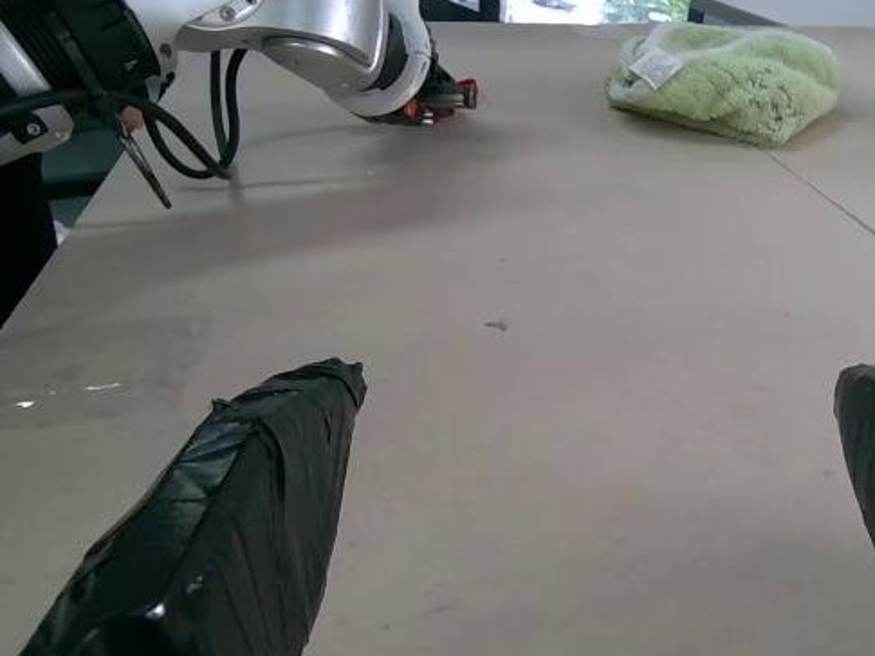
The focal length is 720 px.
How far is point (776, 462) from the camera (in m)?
0.221
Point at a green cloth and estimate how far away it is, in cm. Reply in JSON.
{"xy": [747, 85], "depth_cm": 44.3}
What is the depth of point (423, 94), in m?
0.440
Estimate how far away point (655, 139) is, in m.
0.460
